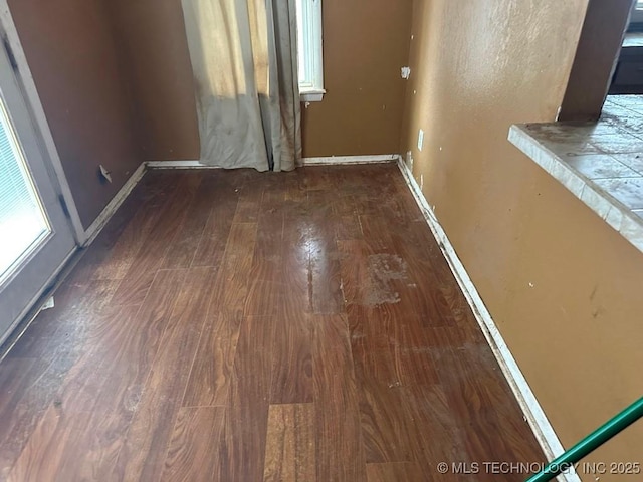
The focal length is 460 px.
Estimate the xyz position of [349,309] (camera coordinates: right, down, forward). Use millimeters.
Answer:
(122, 304, 2021)

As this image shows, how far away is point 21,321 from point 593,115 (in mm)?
2298

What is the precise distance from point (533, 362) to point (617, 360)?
0.45 metres

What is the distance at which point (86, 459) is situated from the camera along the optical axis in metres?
1.45

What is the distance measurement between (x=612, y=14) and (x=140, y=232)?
7.85 ft

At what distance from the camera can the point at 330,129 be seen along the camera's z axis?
3395 millimetres

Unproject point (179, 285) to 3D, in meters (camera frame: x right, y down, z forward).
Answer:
(-0.68, 0.22, 2.20)

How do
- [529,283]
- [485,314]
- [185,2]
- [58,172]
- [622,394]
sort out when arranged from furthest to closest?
[185,2] > [58,172] > [485,314] > [529,283] > [622,394]

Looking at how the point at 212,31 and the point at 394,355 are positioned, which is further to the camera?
the point at 212,31

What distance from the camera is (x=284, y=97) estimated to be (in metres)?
3.18

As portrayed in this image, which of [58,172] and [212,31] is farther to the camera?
[212,31]

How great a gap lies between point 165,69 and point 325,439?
2.69m

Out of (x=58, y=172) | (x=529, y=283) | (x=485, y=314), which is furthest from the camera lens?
(x=58, y=172)

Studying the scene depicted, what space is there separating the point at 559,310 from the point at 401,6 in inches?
93.5

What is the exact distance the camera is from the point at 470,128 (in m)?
2.04

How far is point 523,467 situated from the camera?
1401 millimetres

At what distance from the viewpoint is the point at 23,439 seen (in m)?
1.51

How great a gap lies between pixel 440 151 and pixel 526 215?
1.03 metres

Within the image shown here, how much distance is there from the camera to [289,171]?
11.1 feet

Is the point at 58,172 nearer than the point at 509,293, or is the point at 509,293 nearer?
the point at 509,293

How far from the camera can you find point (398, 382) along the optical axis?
168 cm

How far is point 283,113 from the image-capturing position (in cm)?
324

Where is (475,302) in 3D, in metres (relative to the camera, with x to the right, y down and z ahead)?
(0.68, 0.27, 2.00)
